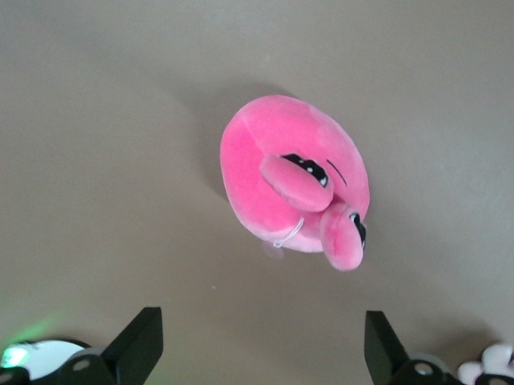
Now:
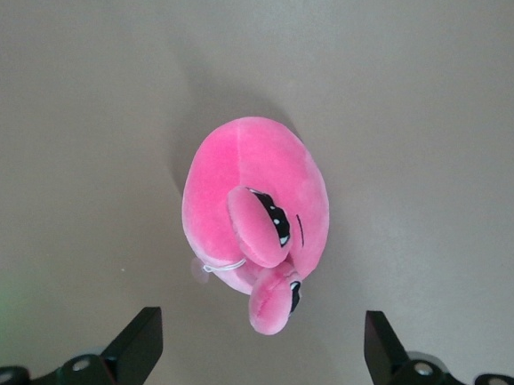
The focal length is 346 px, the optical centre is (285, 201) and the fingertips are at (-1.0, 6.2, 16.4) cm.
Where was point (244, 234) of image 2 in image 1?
[287, 189]
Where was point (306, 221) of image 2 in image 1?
[338, 162]
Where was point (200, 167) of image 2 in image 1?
[229, 165]
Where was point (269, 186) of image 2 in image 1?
[290, 147]
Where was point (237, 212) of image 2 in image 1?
[273, 175]
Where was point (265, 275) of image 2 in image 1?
[324, 220]
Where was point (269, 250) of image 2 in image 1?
[314, 193]
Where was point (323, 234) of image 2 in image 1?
[360, 168]
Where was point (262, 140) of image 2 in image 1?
[266, 114]
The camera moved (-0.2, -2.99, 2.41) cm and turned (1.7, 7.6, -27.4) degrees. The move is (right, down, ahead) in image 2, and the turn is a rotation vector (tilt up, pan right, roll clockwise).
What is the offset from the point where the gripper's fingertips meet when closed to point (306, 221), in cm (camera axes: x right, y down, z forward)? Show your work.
Same point in image 1: (338, 162)
Lens distortion: small
Without the rotation = (338, 162) rotated by (-1.7, -7.6, 27.4) degrees = (303, 190)
Shift in y = 190 - 221 = -31 px
Pixels from centre = 190 - 201 = -11 px
Depth = (focal length · move down - pixels from centre · move ahead) / shift = (346 · (-2.99) - (-11) · 2.41) / (-31) = (-1034.54 - (-26.51)) / (-31) = -1008.03 / (-31) = 32.5 cm
Right of the camera = (x - centre x) · depth / focal length = (306 - 285) · 32.5 / 346 = 2.0 cm
Down from the camera = (y - centre y) · depth / focal length = (221 - 201) · 32.5 / 346 = 1.9 cm
Offset = (right, down, depth) - fingertips = (2.0, 1.9, 32.5) - (-1.0, 6.2, 16.4) = (3.0, -4.3, 16.1) cm
If I closed now, would that point be between the fingertips? no
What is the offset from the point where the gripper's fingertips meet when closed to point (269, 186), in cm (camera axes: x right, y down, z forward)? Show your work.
Same point in image 1: (290, 147)
Lens distortion: small
Without the rotation = (290, 147) rotated by (-1.7, -7.6, 27.4) degrees = (268, 155)
Shift in y = 155 - 186 = -31 px
Pixels from centre = 155 - 201 = -46 px
Depth = (focal length · move down - pixels from centre · move ahead) / shift = (346 · (-2.99) - (-46) · 2.41) / (-31) = (-1034.54 - (-110.86)) / (-31) = -923.68 / (-31) = 29.8 cm
Right of the camera = (x - centre x) · depth / focal length = (269 - 285) · 29.8 / 346 = -1.4 cm
Down from the camera = (y - centre y) · depth / focal length = (186 - 201) · 29.8 / 346 = -1.3 cm
Offset = (right, down, depth) - fingertips = (-1.4, -1.3, 29.8) - (-1.0, 6.2, 16.4) = (-0.4, -7.5, 13.4) cm
If I closed now, would that point be between the fingertips? no
